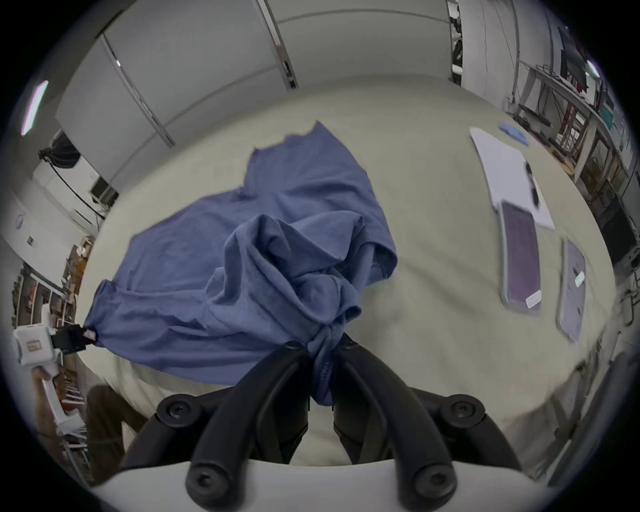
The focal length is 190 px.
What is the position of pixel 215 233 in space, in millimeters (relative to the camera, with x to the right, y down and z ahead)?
(-150, -32, 244)

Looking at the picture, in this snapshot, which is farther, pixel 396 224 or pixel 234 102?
pixel 234 102

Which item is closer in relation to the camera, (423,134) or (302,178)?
(302,178)

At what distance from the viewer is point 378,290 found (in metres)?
0.18

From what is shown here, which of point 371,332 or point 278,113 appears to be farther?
point 278,113

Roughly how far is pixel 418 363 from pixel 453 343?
0.136 feet

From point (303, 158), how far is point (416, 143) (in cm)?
20.3

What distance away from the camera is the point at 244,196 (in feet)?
0.93

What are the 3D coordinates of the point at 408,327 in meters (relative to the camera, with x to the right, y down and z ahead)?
(0.085, 0.068, 0.161)

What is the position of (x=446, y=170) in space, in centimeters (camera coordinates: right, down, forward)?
(19.5, -13.2, 23.1)

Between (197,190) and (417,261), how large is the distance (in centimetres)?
44.0

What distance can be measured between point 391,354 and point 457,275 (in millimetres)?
109

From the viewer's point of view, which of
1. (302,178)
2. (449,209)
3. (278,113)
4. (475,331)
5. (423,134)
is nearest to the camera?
(475,331)

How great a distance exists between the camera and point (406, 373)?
0.470 feet

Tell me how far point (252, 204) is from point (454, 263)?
270mm

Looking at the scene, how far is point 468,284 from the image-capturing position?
161 millimetres

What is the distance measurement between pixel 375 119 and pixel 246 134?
1.132 feet

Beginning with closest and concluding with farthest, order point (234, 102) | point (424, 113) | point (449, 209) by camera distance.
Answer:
point (449, 209)
point (424, 113)
point (234, 102)

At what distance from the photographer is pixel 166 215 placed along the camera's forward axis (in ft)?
1.13

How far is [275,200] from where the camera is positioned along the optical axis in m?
0.24

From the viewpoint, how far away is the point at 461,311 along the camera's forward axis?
152mm

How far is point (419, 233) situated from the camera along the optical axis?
198 millimetres

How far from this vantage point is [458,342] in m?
0.14
